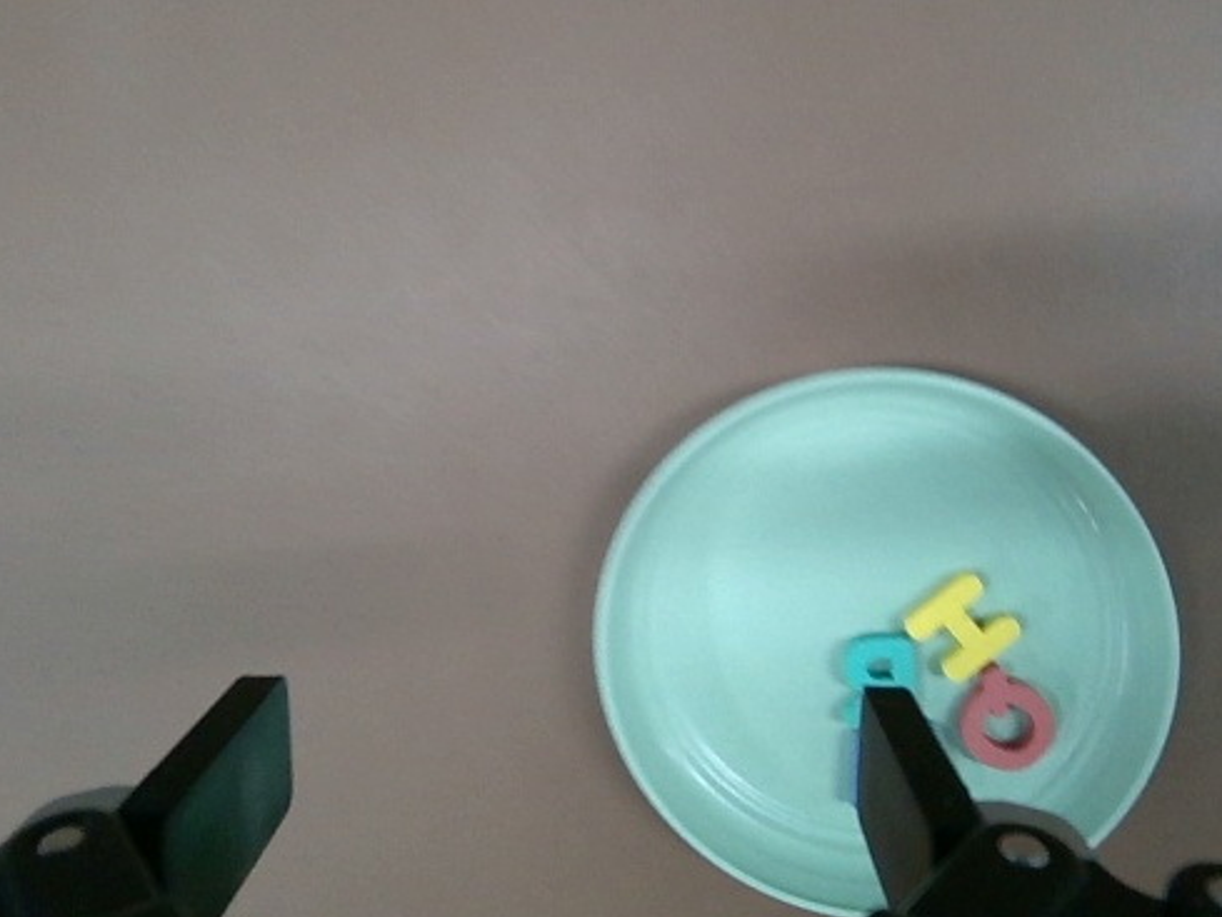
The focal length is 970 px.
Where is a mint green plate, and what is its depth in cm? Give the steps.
Pixel: (825, 500)
Edges: (608, 714), (1156, 547)
Apparent span = sqrt((1156 - 608)^2 + (714 - 547)^2) = 573 px
True span: about 20.3 cm
Distance = focal length * true span / apparent span = 970 * 20.3 / 573 = 34.4 cm
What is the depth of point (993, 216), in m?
0.346
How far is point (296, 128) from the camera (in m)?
0.377
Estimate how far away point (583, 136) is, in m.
0.363
